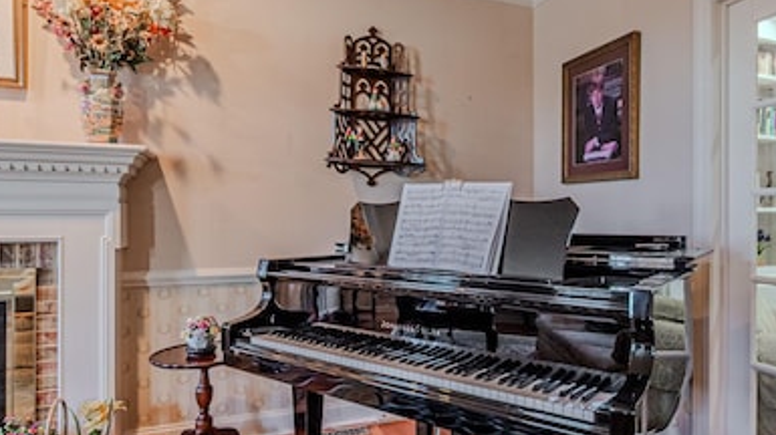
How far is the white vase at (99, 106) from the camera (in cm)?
256.8
